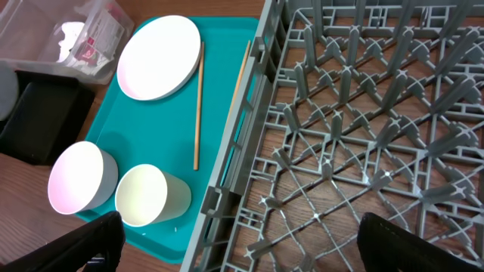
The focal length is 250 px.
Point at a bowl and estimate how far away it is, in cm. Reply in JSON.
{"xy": [79, 181], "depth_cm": 43.4}
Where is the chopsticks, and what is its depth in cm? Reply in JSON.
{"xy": [198, 106], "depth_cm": 41.5}
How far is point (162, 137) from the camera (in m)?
0.426
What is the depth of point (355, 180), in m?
0.295
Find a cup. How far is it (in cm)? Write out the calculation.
Location: (151, 196)
Endpoints: (115, 202), (187, 184)
Apparent span = sqrt((187 - 115)^2 + (202 - 184)^2) = 74 px
Actual span ≈ 9.6 cm
Depth = focal length * actual span / apparent span = 250 * 9.6 / 74 = 32.4 cm
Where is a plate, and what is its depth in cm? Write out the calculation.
Location: (156, 57)
Endpoints: (125, 94), (194, 24)
Apparent span = sqrt((194 - 125)^2 + (94 - 24)^2) = 98 px
Actual span ≈ 18.7 cm
Depth = focal length * actual span / apparent span = 250 * 18.7 / 98 = 47.7 cm
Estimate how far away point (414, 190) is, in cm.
27.2
